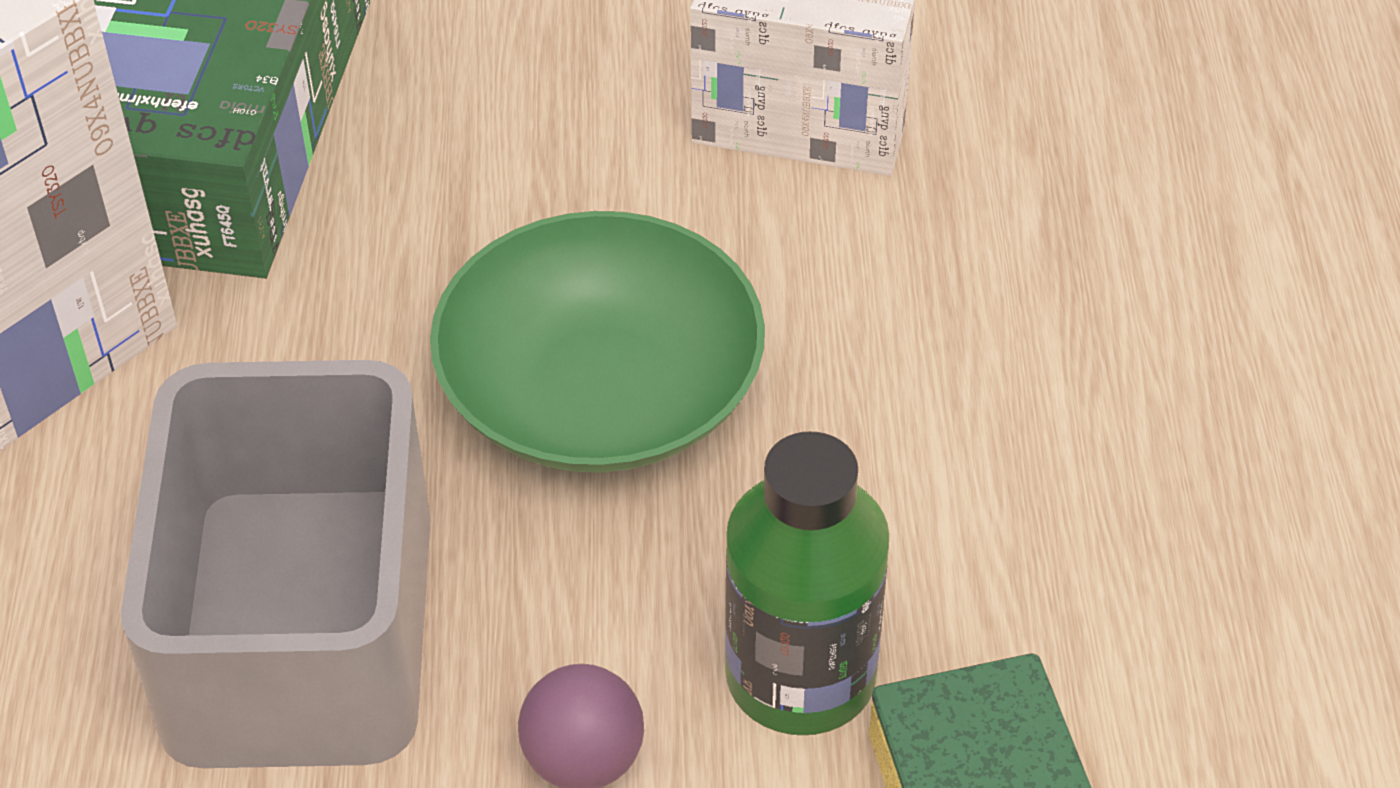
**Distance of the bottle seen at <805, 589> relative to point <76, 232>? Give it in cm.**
31.0 cm

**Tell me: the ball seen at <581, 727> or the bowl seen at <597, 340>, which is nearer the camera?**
The ball

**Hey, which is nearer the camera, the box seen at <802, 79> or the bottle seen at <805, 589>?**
The bottle

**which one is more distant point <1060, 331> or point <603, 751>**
Point <1060, 331>

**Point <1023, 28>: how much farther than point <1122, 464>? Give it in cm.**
15.5 cm

